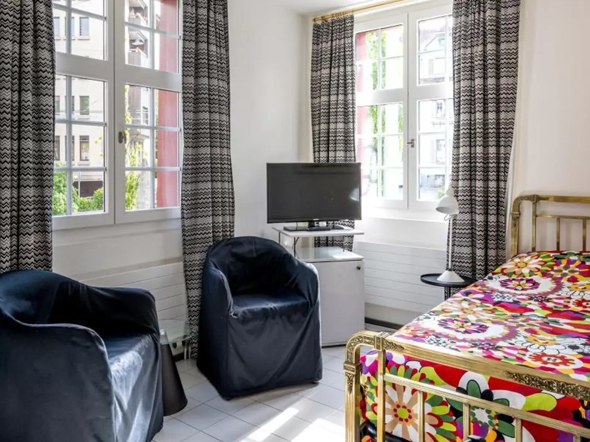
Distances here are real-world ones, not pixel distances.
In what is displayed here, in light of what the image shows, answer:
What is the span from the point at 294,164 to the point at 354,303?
1.14 metres

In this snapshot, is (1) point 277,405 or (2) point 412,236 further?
(2) point 412,236

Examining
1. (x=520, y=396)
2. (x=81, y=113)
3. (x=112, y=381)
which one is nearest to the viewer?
(x=520, y=396)

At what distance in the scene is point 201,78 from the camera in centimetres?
343

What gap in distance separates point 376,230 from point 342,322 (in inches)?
34.9

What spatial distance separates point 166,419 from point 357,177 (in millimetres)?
2132

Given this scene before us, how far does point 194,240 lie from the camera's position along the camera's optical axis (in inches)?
137

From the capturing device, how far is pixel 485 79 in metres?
3.28

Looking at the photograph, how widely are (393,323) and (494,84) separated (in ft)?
6.69

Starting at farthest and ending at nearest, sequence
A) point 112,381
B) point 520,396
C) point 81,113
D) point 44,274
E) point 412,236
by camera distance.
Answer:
point 412,236
point 81,113
point 44,274
point 112,381
point 520,396

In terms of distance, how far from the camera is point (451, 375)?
5.35 ft

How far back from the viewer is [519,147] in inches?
129

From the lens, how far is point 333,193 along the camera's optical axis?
12.7ft

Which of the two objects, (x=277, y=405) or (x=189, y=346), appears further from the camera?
(x=189, y=346)

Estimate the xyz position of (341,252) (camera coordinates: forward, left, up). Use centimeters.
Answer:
(384, -38, -23)

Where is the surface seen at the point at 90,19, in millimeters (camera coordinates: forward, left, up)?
(3071, 1213, 1227)

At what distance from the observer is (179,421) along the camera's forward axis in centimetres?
277

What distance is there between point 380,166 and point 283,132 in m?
0.89

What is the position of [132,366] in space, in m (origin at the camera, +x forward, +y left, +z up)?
(2.32, 0.70, -0.63)

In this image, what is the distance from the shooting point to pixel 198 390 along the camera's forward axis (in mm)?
3107

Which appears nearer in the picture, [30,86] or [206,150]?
[30,86]

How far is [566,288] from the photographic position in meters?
2.55

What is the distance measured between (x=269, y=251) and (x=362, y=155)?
4.37 ft
